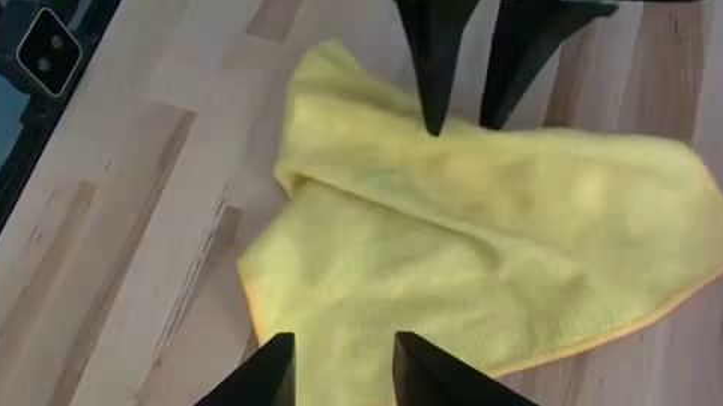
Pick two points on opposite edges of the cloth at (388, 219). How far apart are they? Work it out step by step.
Real size ≈ 23.5 cm
Endpoints: (240, 268), (638, 137)
Apparent size = √((638 - 240)² + (268 - 137)²) = 419 px
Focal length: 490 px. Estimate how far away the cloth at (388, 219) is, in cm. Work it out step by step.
Distance = focal length × real size / apparent size = 490 × 23.5 / 419 = 27.5 cm
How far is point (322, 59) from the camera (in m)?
0.325
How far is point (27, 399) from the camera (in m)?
0.290
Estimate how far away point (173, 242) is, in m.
0.309
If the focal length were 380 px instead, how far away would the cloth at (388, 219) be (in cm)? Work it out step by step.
Distance = focal length × real size / apparent size = 380 × 23.5 / 419 = 21.3 cm
